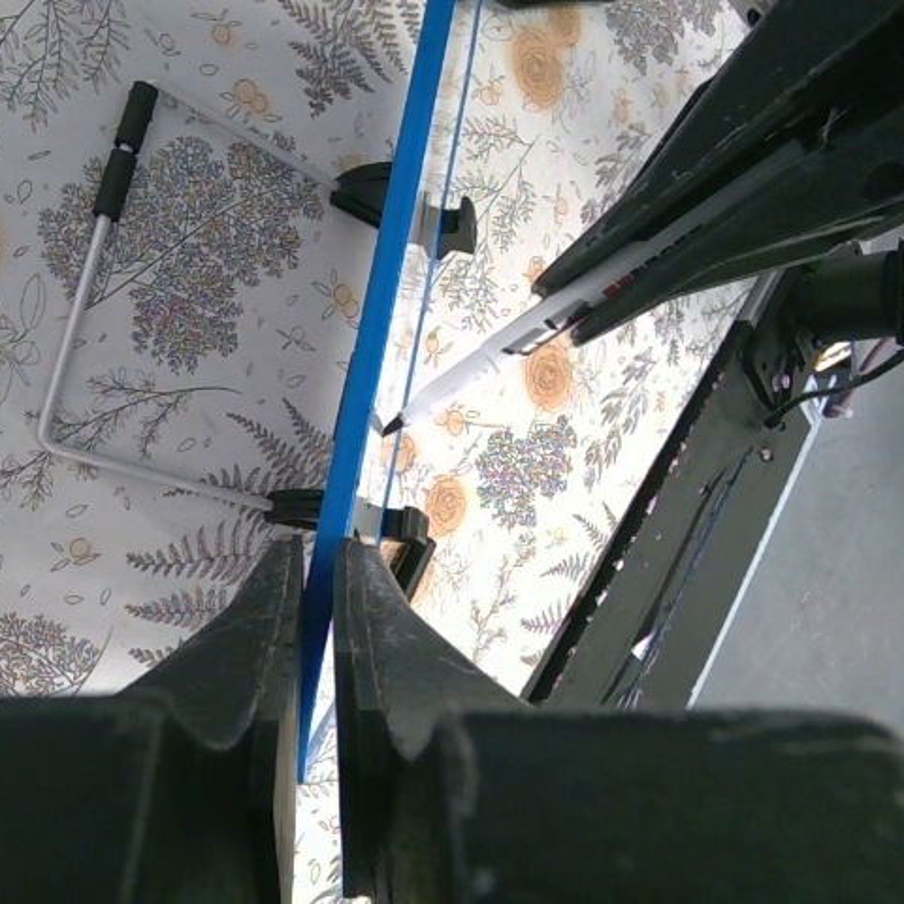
<question>How far off is the thin metal rod at [51, 443] from the hand's fingertips?</question>
<answer>The distance from the fingertips to the thin metal rod at [51, 443] is 18 centimetres.</answer>
